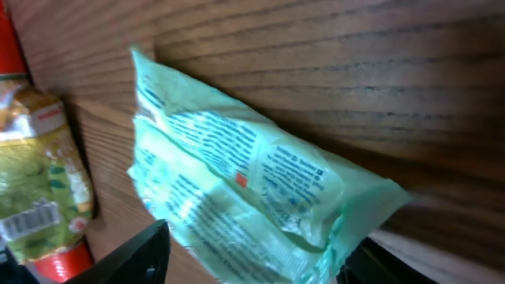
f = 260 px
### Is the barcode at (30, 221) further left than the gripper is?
Yep

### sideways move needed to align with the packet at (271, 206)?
0.8 cm right

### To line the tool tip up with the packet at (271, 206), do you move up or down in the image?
Up

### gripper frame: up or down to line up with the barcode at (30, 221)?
Down

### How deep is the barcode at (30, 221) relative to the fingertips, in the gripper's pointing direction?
8.9 cm

